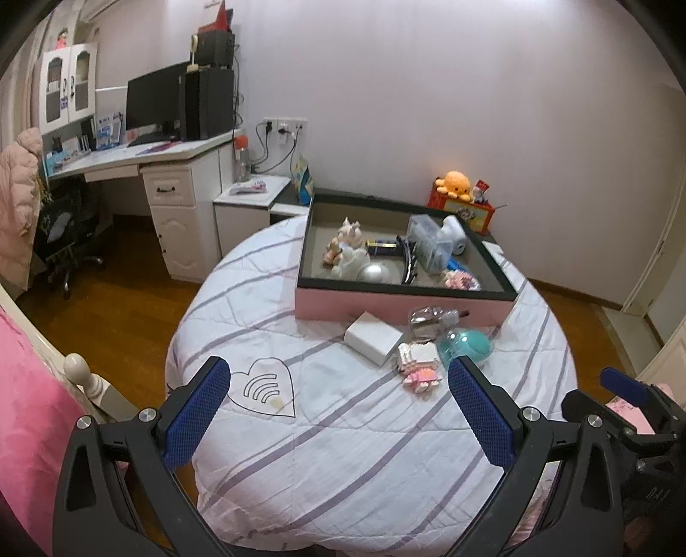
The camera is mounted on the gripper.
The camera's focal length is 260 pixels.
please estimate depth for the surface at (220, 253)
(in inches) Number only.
52.6
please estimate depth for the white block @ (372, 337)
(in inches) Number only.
10.3
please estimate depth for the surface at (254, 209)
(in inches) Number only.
45.4
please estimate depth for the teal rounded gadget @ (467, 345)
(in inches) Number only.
10.0
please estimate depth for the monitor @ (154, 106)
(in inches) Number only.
39.0
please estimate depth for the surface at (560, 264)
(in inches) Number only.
59.2
